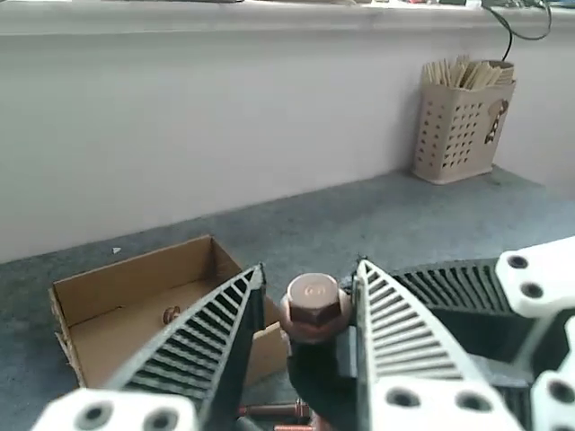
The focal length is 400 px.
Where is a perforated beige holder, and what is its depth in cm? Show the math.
Location: (464, 122)
Edges: (456, 181), (468, 90)
Apparent size = √((468 − 456)² + (181 − 90)²) = 92 px
Real size ≈ 15.3 cm
Depth = focal length × real size / apparent size = 400 × 15.3 / 92 = 66.5 cm
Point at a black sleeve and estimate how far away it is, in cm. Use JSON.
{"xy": [320, 365], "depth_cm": 11.6}
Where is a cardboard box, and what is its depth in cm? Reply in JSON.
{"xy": [135, 297], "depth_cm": 40.3}
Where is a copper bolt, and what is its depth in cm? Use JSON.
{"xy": [314, 304], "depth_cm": 11.2}
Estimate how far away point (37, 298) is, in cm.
41.2
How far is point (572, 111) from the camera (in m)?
0.874
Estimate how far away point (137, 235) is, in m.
0.514
